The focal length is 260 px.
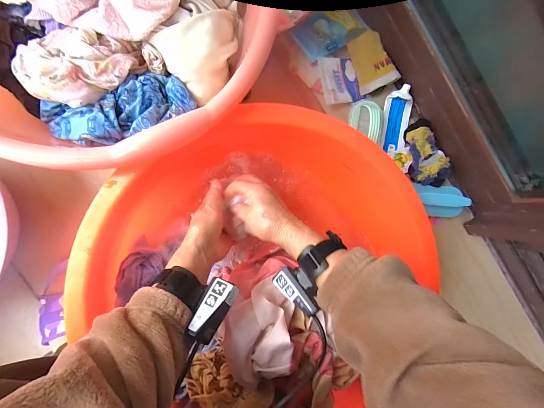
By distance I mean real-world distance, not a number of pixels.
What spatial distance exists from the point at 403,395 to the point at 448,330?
0.066m

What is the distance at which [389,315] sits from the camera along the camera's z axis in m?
0.234

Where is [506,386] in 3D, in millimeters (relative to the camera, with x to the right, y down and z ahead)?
(155, 121, 174)

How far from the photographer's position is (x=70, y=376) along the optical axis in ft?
0.654

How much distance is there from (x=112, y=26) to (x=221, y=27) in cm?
14.7

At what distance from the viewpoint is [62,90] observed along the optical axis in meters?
0.343

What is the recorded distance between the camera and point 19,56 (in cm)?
35.5

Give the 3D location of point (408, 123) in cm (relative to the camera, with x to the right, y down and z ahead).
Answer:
(25.3, -15.0, 48.9)

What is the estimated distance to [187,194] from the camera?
0.487 m

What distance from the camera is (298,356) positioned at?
0.363 m

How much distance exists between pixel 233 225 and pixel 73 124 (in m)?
0.261

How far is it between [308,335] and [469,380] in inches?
8.58

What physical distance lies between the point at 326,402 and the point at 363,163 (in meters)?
0.363

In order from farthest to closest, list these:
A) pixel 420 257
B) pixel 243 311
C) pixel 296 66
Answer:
pixel 296 66 > pixel 420 257 > pixel 243 311

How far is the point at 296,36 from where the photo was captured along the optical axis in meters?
0.454

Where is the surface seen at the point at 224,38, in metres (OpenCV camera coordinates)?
(-0.073, -0.252, 0.402)

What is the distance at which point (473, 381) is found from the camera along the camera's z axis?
185mm

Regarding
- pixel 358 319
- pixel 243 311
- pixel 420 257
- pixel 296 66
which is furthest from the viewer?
pixel 296 66

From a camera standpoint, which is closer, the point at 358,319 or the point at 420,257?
the point at 358,319

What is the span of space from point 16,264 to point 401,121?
0.733 meters

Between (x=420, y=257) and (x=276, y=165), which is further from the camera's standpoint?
(x=276, y=165)

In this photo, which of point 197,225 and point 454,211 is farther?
point 454,211

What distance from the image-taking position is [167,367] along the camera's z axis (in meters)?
0.251
